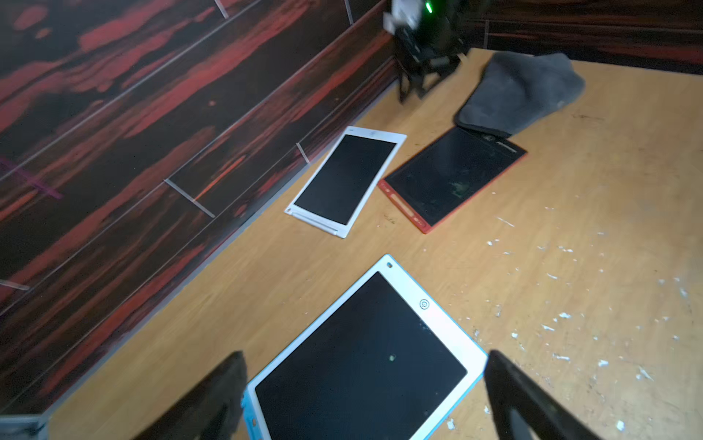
Question: what's the real distance the white-and-blue framed tablet @ column 342, row 387 to the grey cloth @ column 521, row 91
Answer: That's roughly 0.538 metres.

Question: what's the real distance the white tablet @ column 343, row 179 to the red-framed tablet @ column 453, row 175
Answer: That's roughly 0.208 metres.

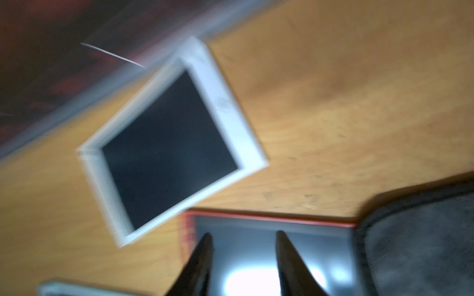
Question: what's the real distance the white tablet @ column 166, row 143 to the grey cloth @ column 421, row 243
Answer: That's roughly 0.265 metres.

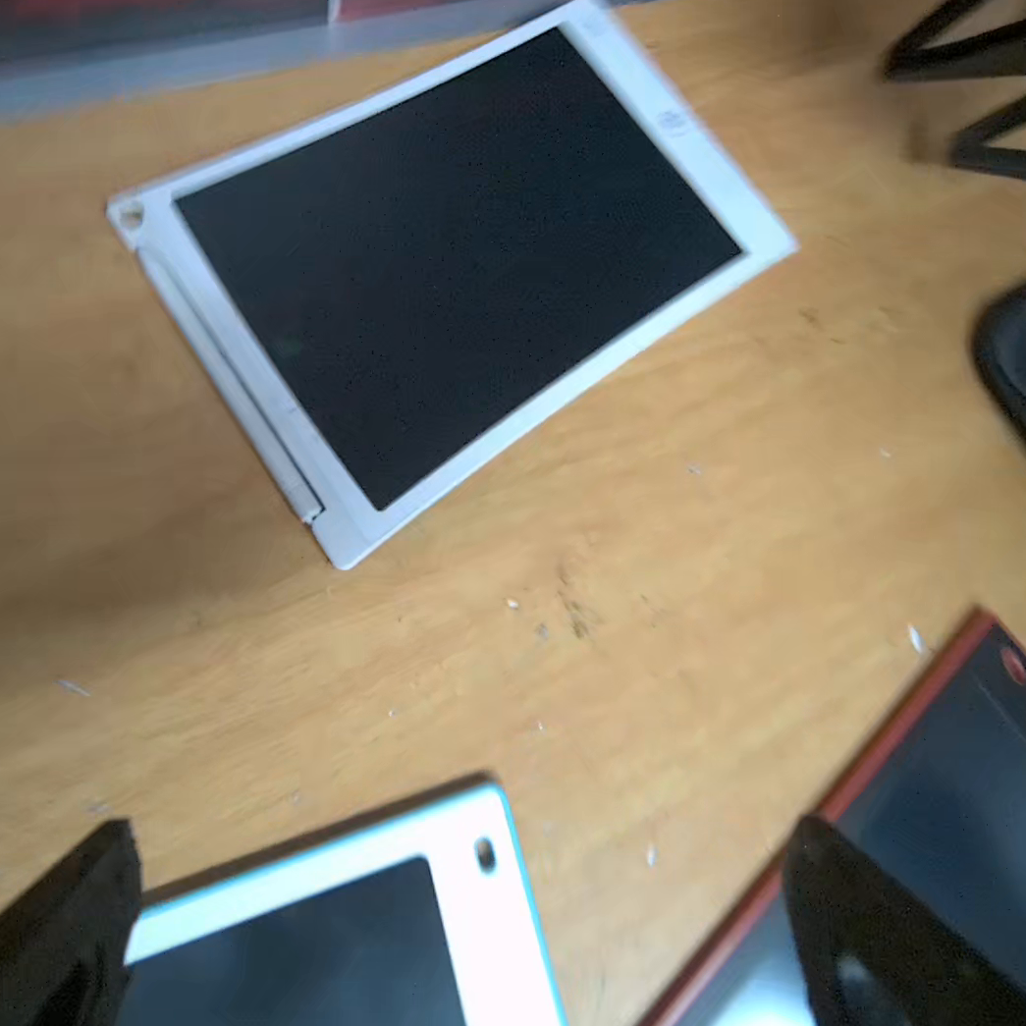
Question: what's the real distance the orange-framed tablet @ column 1012, row 849 to the blue-edged white tablet @ column 351, row 929
Answer: That's roughly 0.241 metres.

